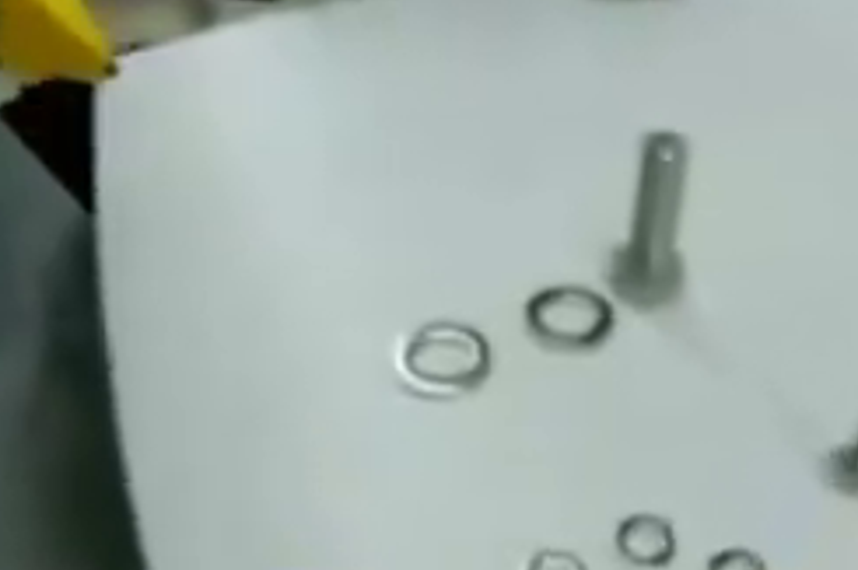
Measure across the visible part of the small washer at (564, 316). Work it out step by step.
True size: about 3.4 cm
Endpoints: (527, 316), (614, 316)
Apparent size = 614 - 527 = 87 px
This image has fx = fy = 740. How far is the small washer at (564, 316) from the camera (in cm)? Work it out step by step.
Distance from the camera = focal length * true size / apparent size = 740 * 3.4 / 87 = 28.9 cm
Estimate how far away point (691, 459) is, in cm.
22.9
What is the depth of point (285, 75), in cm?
46.9
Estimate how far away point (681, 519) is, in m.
0.21
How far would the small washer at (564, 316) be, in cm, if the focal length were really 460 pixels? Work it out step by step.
Distance from the camera = focal length * true size / apparent size = 460 * 3.4 / 87 = 18.0 cm
